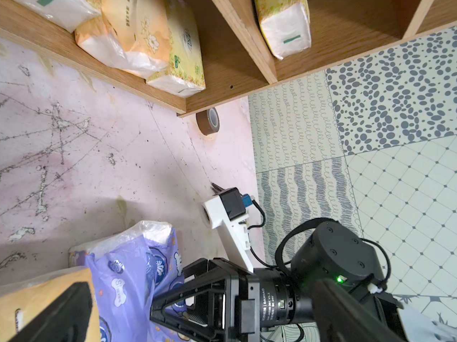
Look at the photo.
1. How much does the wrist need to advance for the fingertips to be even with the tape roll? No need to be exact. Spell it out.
sixteen inches
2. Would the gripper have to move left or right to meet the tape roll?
right
